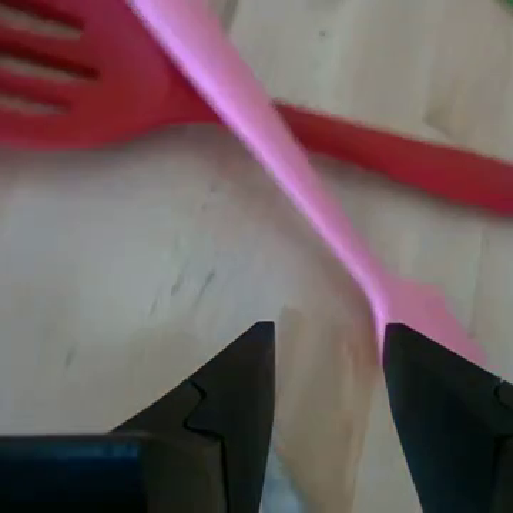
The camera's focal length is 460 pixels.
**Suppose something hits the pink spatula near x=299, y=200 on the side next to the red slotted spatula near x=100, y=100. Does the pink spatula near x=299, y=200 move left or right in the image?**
right

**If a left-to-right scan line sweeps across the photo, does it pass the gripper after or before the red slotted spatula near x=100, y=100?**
after

